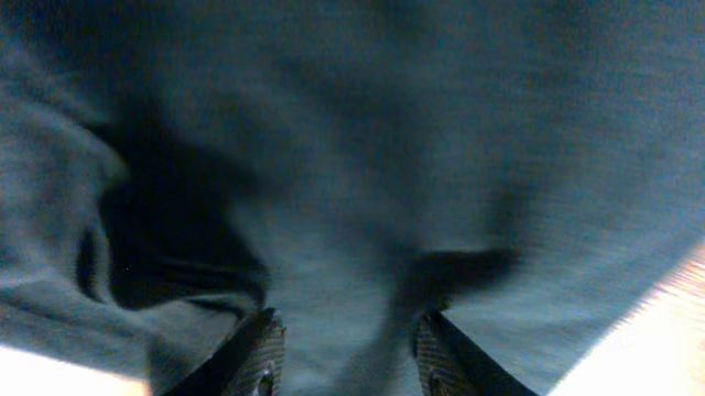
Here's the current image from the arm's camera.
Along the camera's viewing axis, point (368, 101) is 9 centimetres out.
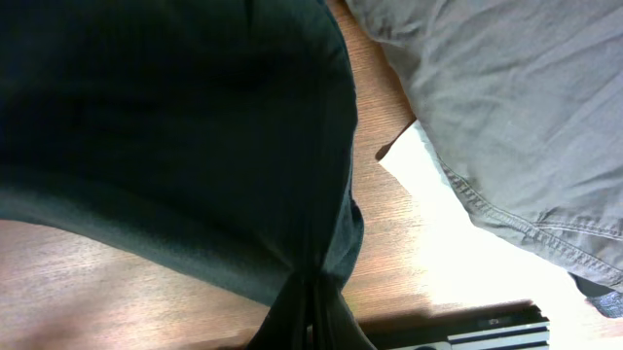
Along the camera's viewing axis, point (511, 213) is 25 centimetres out.
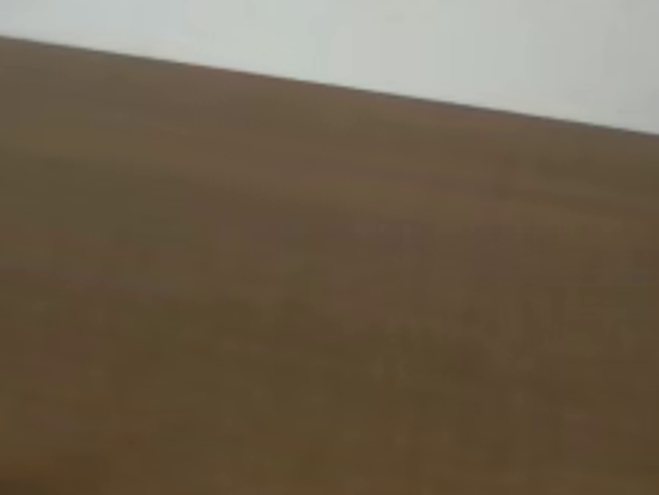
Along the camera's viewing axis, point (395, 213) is 50 centimetres out.
